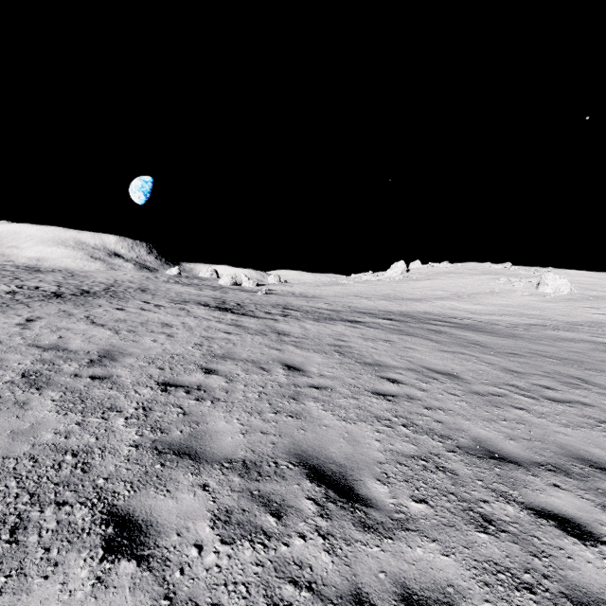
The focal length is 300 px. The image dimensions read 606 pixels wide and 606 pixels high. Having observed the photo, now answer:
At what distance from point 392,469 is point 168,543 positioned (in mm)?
2502

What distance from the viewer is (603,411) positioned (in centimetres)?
639

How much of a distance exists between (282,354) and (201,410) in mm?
3862

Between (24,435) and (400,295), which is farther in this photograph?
(400,295)

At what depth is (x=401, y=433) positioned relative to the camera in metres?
4.59

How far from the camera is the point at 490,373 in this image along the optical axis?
8.47m

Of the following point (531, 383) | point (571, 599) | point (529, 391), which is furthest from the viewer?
point (531, 383)

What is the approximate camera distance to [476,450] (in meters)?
4.31

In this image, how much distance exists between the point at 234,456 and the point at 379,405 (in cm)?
295

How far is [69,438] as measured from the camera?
11.8 ft

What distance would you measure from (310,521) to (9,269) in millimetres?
47207

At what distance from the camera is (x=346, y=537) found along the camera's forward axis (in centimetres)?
262

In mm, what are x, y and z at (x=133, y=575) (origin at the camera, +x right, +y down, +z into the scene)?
(-1183, 1895, 2109)

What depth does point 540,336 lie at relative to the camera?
52.3ft

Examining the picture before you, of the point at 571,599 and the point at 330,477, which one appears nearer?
the point at 571,599

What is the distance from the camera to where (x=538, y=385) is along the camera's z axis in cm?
774

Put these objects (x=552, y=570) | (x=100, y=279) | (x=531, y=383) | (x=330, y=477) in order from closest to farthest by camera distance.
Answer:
(x=552, y=570) → (x=330, y=477) → (x=531, y=383) → (x=100, y=279)

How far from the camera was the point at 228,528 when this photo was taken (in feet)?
8.46

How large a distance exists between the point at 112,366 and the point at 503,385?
896 cm

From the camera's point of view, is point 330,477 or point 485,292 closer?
point 330,477

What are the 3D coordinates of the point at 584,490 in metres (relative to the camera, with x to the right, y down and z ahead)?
(3.38, 2.25, 3.64)

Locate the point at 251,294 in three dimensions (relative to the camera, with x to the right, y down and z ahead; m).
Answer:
(-5.76, -0.90, 33.81)

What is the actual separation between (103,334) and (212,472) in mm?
7260
